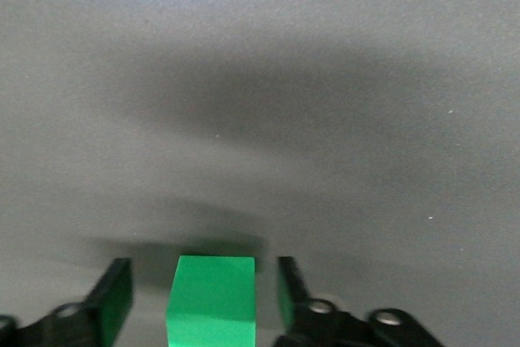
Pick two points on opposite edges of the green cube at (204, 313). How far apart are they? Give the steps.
Actual size ≈ 3.3 cm
Edge pixels: (166, 313), (255, 313)
Size in pixels = 255 - 166 = 89 px
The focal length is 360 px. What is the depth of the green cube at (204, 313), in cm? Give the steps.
Depth = focal length * actual size / size in pixels = 360 * 3.3 / 89 = 13.3 cm
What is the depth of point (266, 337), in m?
0.184
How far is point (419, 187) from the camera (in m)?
0.147
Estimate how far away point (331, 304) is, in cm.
11.3
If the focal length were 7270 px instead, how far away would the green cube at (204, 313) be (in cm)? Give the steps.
Depth = focal length * actual size / size in pixels = 7270 * 3.3 / 89 = 269.6 cm
